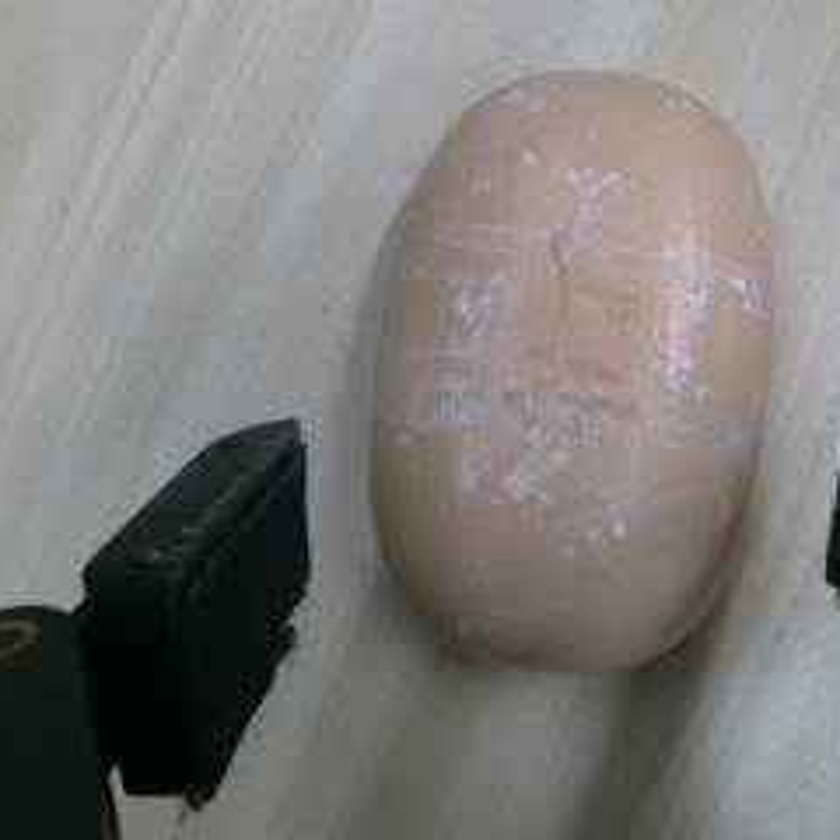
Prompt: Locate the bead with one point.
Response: Not in the image

Prompt: From the camera, how far is the soap bar seen at (568, 358) (inches)? Leave out the unit.
Response: 4.2

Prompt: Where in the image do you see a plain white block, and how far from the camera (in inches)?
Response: No plain white block in this image

